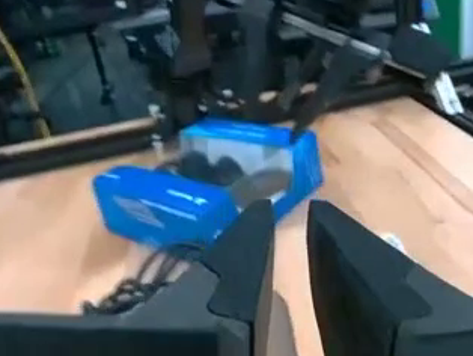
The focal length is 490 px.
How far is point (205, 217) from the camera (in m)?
0.43
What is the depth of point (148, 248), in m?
0.50
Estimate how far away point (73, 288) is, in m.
0.46
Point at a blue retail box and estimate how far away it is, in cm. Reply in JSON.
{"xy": [161, 208], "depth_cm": 46.1}
